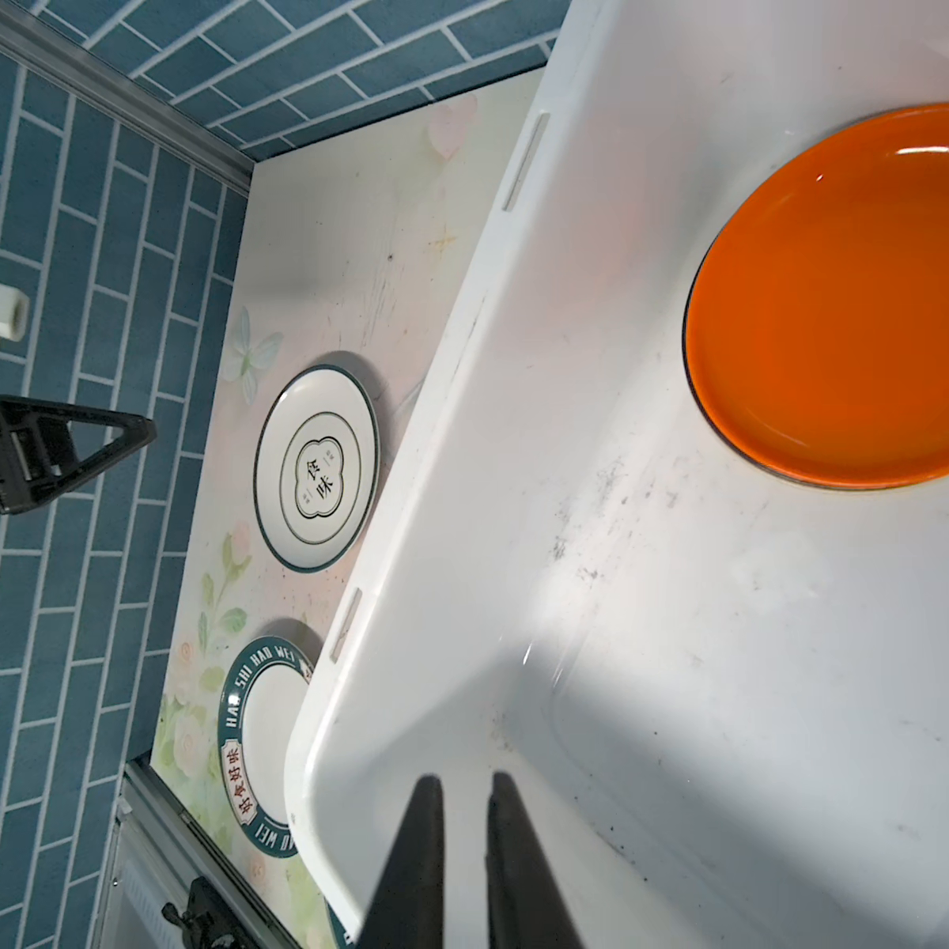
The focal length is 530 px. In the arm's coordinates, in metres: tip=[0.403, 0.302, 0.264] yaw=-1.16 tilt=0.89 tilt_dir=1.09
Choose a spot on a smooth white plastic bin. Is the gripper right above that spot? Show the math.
Smooth white plastic bin: pixel (841, 720)
Where the gripper would land: (730, 665)
Gap right in the image ≈ 0.045 m
Gap up in the image ≈ -0.021 m
Image right, in the arm's axes = (cos(yaw), sin(yaw)) = (cos(-1.16), sin(-1.16)) = (0.399, -0.917)
Image up, in the arm's axes = (-sin(yaw), cos(yaw)) = (0.917, 0.399)
Move = gap right × image right + gap up × image up = 0.045 × (0.399, -0.917) + (-0.021) × (0.917, 0.399) = (-0.001, -0.050) m
New position = tip + move = (0.403, 0.302) + (-0.001, -0.050) = (0.402, 0.252) m
Length of the move = √((-0.001)² + (-0.050)²) = 0.050 m
Lined up (within 0.02 m)? 0.050 ≥ 0.02, so no
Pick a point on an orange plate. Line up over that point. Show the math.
Orange plate: pixel (914, 291)
Where the gripper would land: (730, 665)
Gap right in the image ≈ 0.093 m
Gap up in the image ≈ 0.155 m
Image right, in the arm's axes = (cos(yaw), sin(yaw)) = (cos(-1.16), sin(-1.16)) = (0.399, -0.917)
Image up, in the arm's axes = (-sin(yaw), cos(yaw)) = (0.917, 0.399)
Move = gap right × image right + gap up × image up = 0.093 × (0.399, -0.917) + 0.155 × (0.917, 0.399) = (0.179, -0.023) m
New position = tip + move = (0.403, 0.302) + (0.179, -0.023) = (0.582, 0.279) m
Length of the move = √(0.179² + (-0.023)²) = 0.180 m
Lined up to begin with (within 0.02 m)? 0.180 ≥ 0.02, so no
